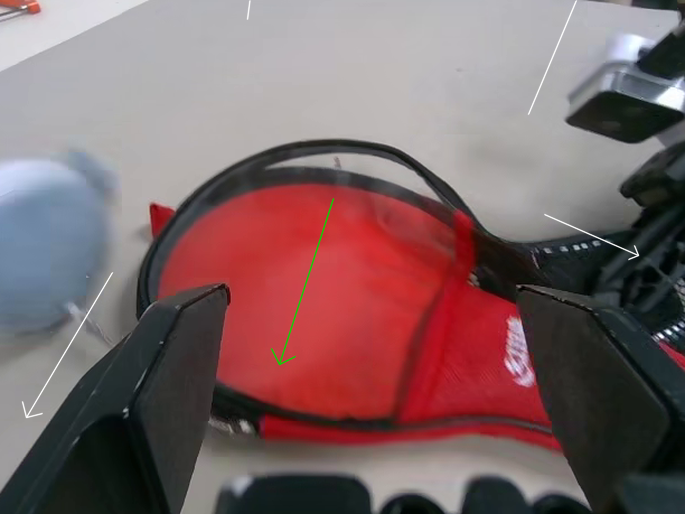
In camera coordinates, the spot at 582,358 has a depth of 7.7 centimetres.
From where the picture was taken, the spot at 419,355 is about 18.4 centimetres away.
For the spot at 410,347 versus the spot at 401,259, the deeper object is the spot at 401,259.
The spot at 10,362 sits 17.5 centimetres from the camera.
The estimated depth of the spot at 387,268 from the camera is 21.9 centimetres.
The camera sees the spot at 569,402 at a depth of 8.1 centimetres.
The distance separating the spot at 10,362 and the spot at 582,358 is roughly 20.5 centimetres.
